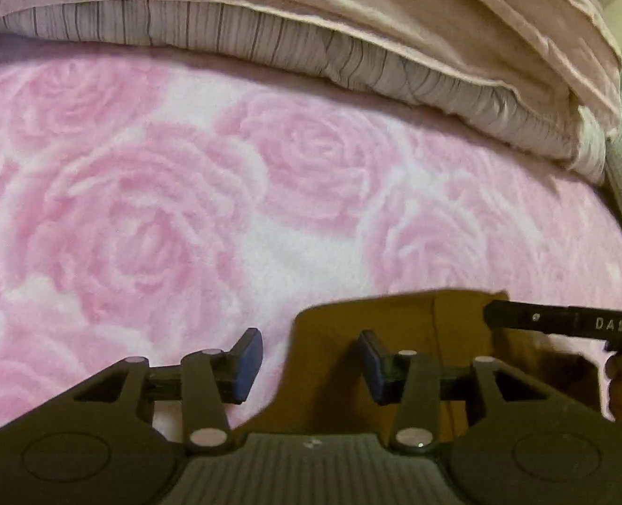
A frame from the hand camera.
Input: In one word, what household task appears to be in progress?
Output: Folding
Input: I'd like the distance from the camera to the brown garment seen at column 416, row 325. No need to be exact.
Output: Around 168 mm
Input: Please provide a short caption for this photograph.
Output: Robot gripper above fabric on a bed
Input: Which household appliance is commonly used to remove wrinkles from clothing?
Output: An iron
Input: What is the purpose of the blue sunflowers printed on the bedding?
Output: The flowers printed on the bedding are pink roses, not blue sunflowers.
